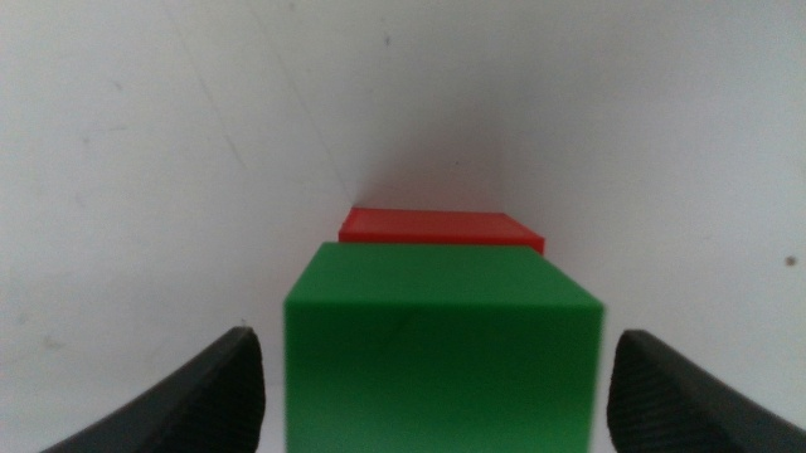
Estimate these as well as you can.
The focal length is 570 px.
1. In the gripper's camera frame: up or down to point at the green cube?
up
